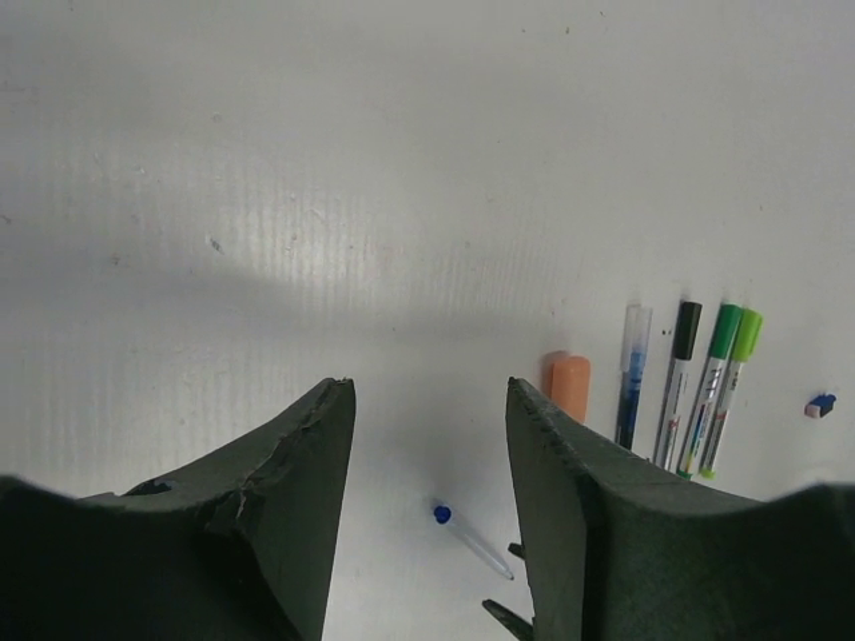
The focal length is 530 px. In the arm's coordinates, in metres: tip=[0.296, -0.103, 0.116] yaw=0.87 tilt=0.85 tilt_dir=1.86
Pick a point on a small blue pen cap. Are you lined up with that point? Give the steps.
Small blue pen cap: pixel (441, 513)
Spot straight below the gripper: (312, 329)
Error right in the picture ≈ 0.070 m
Error up in the picture ≈ -0.112 m
Picture right, in the arm's axes = (cos(yaw), sin(yaw)) = (cos(0.87), sin(0.87)) = (0.645, 0.764)
Picture up, in the arm's axes = (-sin(yaw), cos(yaw)) = (-0.764, 0.645)
Move = error right × picture right + error up × picture up = 0.070 × (0.645, 0.764) + (-0.112) × (-0.764, 0.645) = (0.131, -0.019) m
Goal = tip + move = (0.296, -0.103) + (0.131, -0.019) = (0.427, -0.122) m
Distance to move = √(0.131² + (-0.019)²) = 0.132 m
Lined up (within 0.02 m)? 0.132 ≥ 0.02, so no
